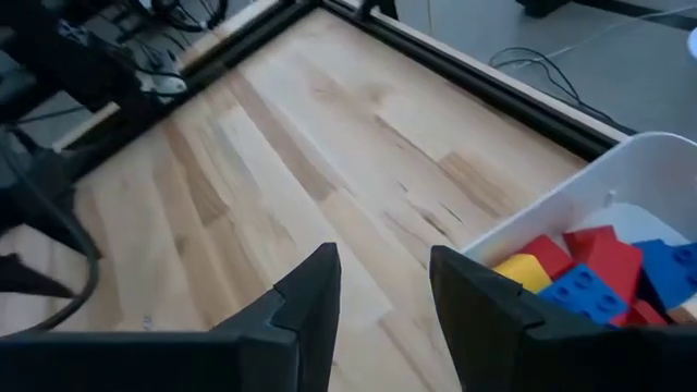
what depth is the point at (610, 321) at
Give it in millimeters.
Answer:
215 mm or so.
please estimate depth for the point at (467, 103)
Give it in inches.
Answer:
The camera is 16.3 in from the point at (467, 103).
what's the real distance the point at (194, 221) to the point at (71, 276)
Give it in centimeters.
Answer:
19.7 cm or so.
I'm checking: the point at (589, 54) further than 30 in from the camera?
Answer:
yes
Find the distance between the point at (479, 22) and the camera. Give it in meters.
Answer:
Somewhere near 1.800 m.
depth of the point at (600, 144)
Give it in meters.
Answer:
I'd say 0.322 m.
